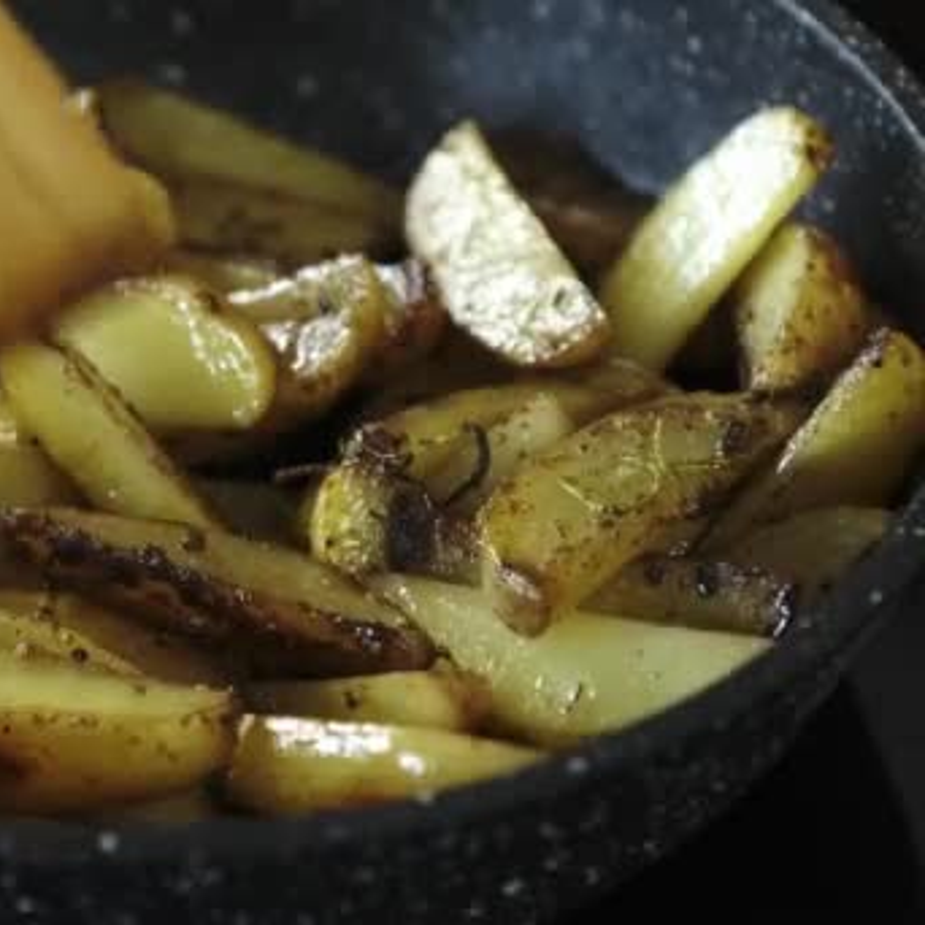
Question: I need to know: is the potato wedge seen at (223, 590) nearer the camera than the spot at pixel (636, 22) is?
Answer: yep

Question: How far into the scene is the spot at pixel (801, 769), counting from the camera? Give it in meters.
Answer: about 0.59 m

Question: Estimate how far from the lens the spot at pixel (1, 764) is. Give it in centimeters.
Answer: about 51 cm

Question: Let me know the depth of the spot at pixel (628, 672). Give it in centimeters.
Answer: about 53 cm

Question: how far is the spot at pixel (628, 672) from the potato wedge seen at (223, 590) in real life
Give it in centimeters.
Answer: about 6 cm

